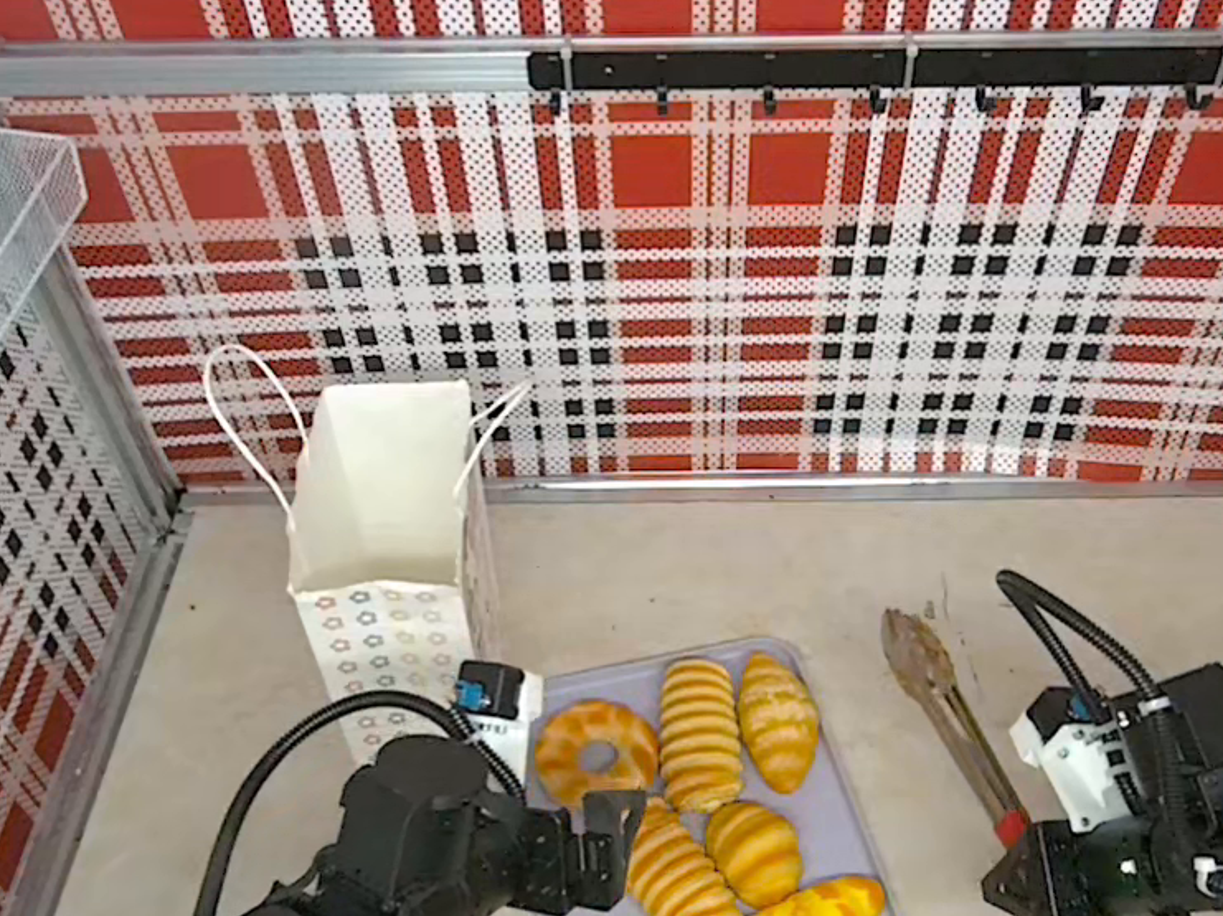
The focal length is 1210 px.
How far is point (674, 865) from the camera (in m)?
0.92
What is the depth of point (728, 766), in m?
0.99
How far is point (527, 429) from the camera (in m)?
1.25
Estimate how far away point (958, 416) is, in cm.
124.7
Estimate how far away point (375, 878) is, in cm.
58.0
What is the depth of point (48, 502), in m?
1.08
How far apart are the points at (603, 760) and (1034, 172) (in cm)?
61.3
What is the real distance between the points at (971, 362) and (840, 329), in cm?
13.8
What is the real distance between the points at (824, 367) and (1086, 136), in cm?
31.6
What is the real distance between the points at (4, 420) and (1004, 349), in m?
0.90
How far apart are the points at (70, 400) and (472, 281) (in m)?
0.39
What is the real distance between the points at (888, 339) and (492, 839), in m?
0.69
